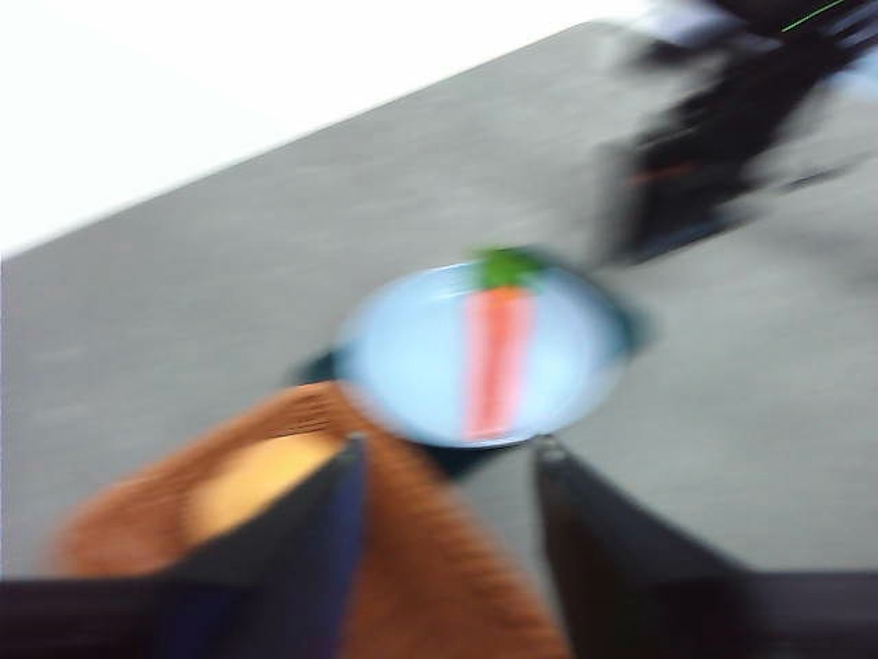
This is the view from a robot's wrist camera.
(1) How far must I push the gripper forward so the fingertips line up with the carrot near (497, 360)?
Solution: 35.2 centimeters
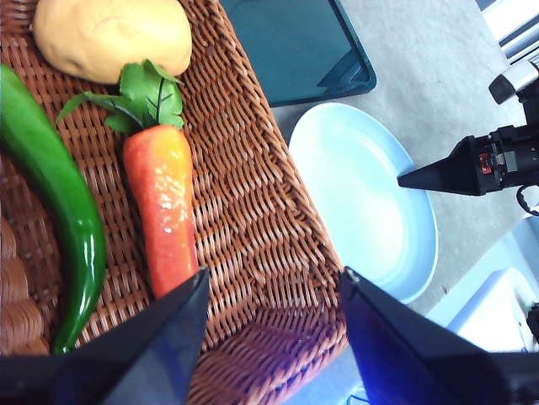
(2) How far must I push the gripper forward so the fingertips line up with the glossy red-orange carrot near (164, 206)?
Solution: 9.2 centimeters
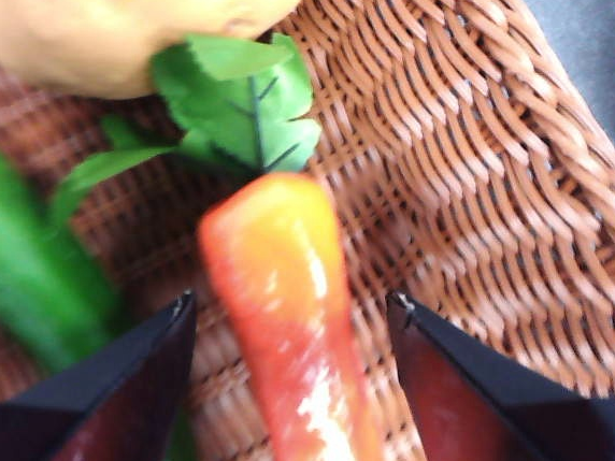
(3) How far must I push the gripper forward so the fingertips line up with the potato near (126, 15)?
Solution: 1.4 centimeters
